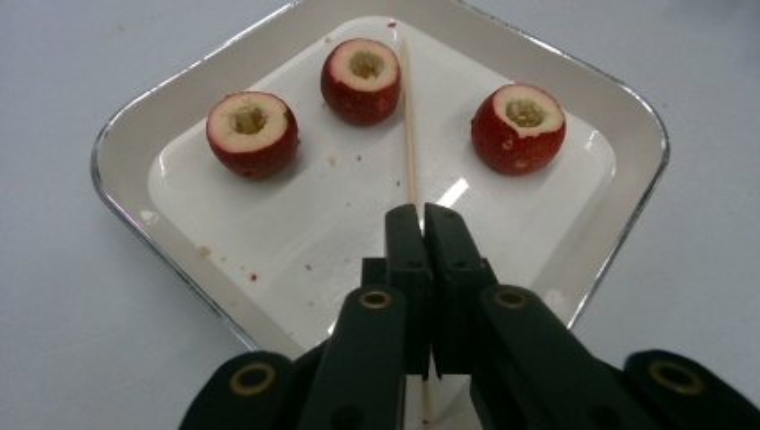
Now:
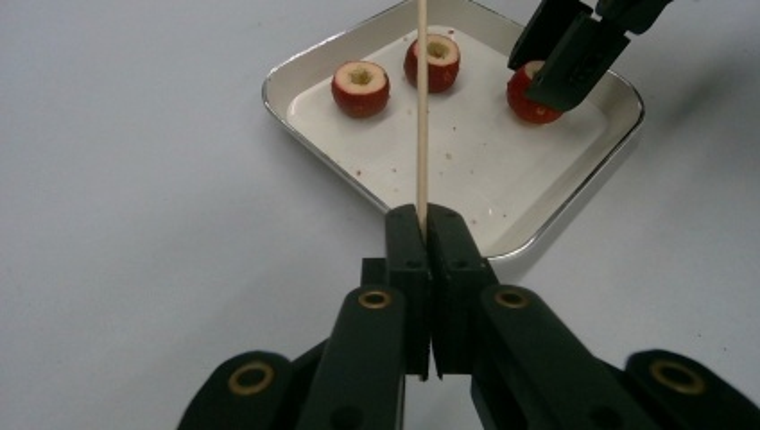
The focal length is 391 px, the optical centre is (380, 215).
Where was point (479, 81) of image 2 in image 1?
[432, 100]
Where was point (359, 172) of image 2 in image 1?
[254, 277]
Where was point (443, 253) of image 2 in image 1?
on the gripper
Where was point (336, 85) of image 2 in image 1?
[211, 137]
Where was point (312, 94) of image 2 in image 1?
[189, 141]
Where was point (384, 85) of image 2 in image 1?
[285, 130]
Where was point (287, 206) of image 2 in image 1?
[141, 348]
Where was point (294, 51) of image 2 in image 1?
[169, 69]
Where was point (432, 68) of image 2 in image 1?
[359, 96]
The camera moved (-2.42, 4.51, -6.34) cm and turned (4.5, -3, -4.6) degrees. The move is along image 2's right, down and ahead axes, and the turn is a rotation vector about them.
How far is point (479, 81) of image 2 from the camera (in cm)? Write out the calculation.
In image 1: (432, 100)
Lens distortion: small
Corrected for the turn = (432, 100) rotated by (-4.5, 3, 4.6) degrees = (460, 137)
Parallax in y = 137 − 81 = 56 px
Pixels from centre = 137 − 215 = -78 px
Depth = (focal length × move down − pixels from centre × move ahead) / parallax = (391 × 4.51 − (-78) × (-6.34)) / 56 = (1763.41 − 494.52) / 56 = 1268.89 / 56 = 22.7 cm
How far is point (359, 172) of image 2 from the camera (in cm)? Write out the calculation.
In image 1: (254, 277)
Lens distortion: small
Corrected for the turn = (254, 277) rotated by (-4.5, 3, 4.6) degrees = (269, 298)
Parallax in y = 298 − 172 = 126 px
Pixels from centre = 298 − 215 = 83 px
Depth = (focal length × move down − pixels from centre × move ahead) / parallax = (391 × 4.51 − 83 × (-6.34)) / 126 = (1763.41 − (-526.22)) / 126 = 2289.63 / 126 = 18.2 cm
